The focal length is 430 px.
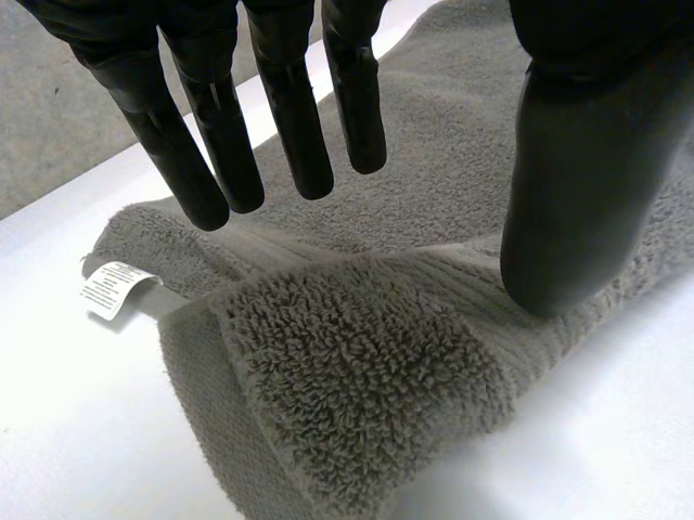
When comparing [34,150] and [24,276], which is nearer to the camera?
[24,276]

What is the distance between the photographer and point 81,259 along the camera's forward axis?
1.196ft

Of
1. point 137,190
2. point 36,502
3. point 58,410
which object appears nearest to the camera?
point 36,502

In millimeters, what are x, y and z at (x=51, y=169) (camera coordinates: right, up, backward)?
(-393, 125, -559)

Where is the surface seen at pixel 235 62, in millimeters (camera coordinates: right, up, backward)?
(-169, 304, -639)

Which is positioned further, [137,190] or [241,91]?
[241,91]

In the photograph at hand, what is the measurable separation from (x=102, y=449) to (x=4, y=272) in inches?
11.80

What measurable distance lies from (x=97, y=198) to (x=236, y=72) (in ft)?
0.976

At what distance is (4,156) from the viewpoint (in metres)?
0.527

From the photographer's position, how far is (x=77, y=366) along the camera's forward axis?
254 millimetres

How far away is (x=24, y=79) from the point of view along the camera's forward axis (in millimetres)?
510

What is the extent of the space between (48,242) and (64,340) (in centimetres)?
20.3

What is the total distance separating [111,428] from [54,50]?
0.516 metres

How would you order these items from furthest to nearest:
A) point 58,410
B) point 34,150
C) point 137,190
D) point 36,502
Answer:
point 34,150 → point 137,190 → point 58,410 → point 36,502

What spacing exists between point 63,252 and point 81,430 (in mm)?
234

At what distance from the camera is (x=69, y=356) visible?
26.4cm

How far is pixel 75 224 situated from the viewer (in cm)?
43.8

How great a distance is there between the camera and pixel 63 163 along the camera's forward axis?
563 millimetres

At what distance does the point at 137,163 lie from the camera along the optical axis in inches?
20.72

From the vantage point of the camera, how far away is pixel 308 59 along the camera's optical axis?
62.5 centimetres

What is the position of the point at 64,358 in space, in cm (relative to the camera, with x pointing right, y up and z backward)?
(-17.8, -5.9, -26.5)

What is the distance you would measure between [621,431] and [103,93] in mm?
654

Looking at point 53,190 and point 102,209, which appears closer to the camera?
point 102,209
